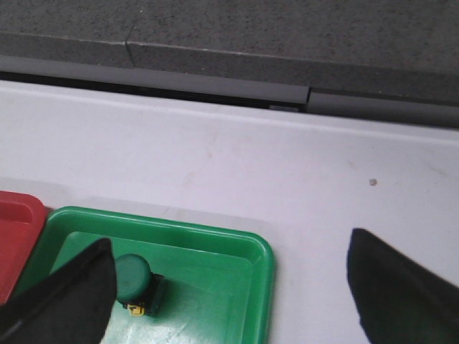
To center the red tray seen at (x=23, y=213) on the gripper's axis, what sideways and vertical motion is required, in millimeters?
Aligning the claw with the red tray seen at (x=23, y=213) in the end effector's frame takes 231 mm to the left and 119 mm down.
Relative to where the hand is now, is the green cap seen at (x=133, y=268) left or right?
It's left for the green cap seen at (x=133, y=268).
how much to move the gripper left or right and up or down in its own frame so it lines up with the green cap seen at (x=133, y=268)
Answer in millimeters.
Shift 83 mm to the left and 115 mm down.
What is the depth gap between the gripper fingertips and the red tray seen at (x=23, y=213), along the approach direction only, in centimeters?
25.2 cm along the approach axis.
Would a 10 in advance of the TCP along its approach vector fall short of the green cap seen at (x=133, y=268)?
no
